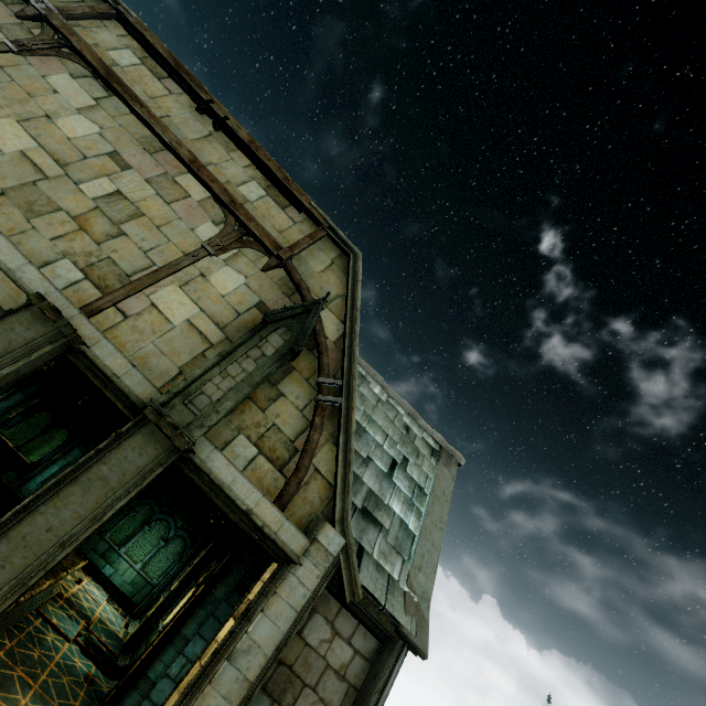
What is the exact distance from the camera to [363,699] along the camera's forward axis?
5.98 metres

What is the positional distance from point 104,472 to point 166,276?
3.80 metres

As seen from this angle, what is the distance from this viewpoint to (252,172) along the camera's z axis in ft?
29.9

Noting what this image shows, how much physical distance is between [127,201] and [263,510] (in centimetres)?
675

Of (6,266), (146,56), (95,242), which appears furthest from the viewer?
(146,56)

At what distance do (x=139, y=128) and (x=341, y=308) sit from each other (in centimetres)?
619

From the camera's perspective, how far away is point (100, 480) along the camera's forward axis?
4.97 metres

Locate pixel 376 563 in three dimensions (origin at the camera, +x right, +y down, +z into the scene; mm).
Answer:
(477, 4223, 7094)

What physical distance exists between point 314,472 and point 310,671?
3134mm

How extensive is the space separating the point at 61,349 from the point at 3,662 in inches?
229

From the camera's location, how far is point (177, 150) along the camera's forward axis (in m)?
8.09

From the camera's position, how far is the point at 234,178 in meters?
8.80

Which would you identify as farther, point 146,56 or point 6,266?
point 146,56

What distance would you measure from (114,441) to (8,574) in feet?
5.88

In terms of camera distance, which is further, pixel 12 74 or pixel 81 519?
pixel 12 74

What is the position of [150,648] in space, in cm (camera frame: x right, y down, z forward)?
(-462, 673, 805)

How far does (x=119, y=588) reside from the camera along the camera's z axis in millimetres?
14375

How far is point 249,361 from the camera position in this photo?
6738 mm

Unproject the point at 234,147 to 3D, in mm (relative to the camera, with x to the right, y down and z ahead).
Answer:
(-3086, -5355, 9188)

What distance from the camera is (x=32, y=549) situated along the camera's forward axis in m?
4.42

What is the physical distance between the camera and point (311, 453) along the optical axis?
686 cm

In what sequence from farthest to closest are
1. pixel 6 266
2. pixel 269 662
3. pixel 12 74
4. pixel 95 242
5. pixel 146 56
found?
pixel 146 56
pixel 12 74
pixel 95 242
pixel 6 266
pixel 269 662

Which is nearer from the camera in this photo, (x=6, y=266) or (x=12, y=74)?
(x=6, y=266)
